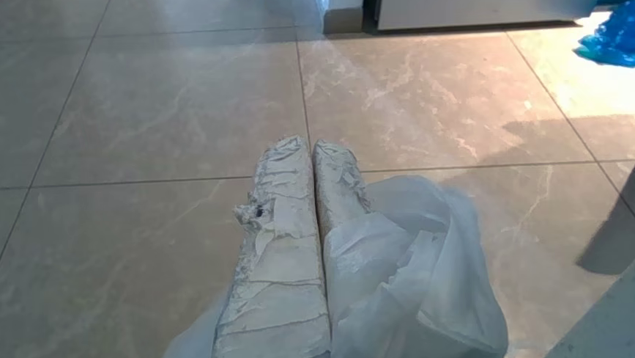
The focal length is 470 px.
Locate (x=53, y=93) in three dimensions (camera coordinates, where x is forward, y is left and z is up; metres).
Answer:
(1.204, 0.710, 0.230)

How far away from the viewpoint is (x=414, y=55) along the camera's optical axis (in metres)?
1.37

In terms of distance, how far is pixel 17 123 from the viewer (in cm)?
111.4

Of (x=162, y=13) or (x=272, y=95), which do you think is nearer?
(x=272, y=95)

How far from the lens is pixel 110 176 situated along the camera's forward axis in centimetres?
100.6

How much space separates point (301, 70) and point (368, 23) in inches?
11.72

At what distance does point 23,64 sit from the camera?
1.29m

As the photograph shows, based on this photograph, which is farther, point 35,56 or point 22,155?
point 35,56

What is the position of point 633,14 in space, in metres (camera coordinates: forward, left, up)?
(1.444, -0.893, 0.468)

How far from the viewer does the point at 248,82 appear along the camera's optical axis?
126.1 centimetres

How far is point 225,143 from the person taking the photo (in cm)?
109.6

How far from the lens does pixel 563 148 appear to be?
1.14 m

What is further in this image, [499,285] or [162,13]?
[162,13]

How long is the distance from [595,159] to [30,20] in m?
1.67

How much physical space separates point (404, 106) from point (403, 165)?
0.731 ft

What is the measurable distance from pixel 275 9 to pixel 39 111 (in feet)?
2.59

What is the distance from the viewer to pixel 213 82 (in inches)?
49.48

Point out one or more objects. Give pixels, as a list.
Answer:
- trash bag (414, 296)
